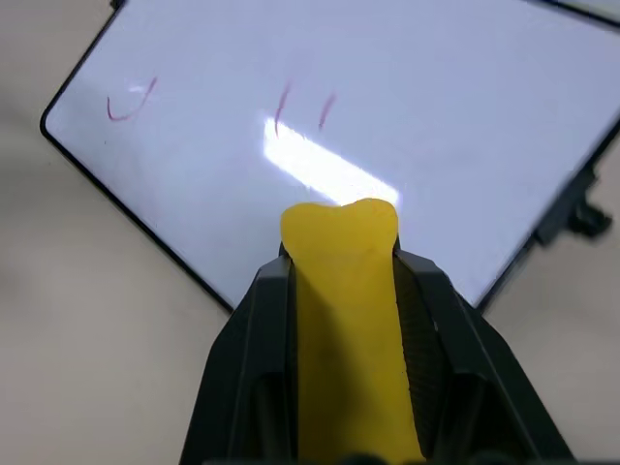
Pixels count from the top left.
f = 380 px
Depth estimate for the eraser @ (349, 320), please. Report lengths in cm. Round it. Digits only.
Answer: 9
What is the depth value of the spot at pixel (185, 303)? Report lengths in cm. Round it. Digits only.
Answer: 20
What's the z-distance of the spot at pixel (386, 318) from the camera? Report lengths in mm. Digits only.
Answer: 89
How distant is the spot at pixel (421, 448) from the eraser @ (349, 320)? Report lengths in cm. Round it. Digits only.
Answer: 3
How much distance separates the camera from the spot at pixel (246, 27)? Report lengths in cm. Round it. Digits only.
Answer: 21
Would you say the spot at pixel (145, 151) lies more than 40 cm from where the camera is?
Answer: No.
